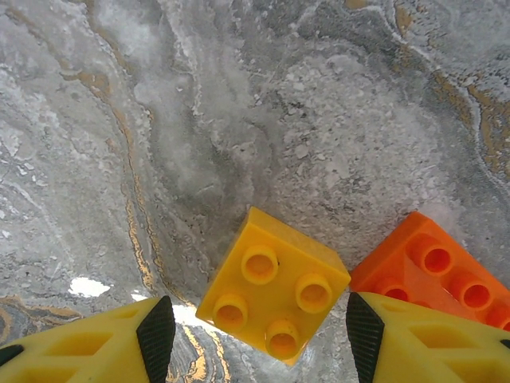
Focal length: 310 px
Which way, leftward or rightward in the camera's view, must the orange brick near (434,264) be slid to knock into the yellow-orange two-by-two brick near (272,293)?
[A] rightward
[B] leftward
=> [B] leftward
Counting sideways only, which of the yellow-orange two-by-two brick near (272,293) or the orange brick near (434,264) sits farther from the right side of the frame?
[A] the orange brick
[B] the yellow-orange two-by-two brick
=> [B] the yellow-orange two-by-two brick
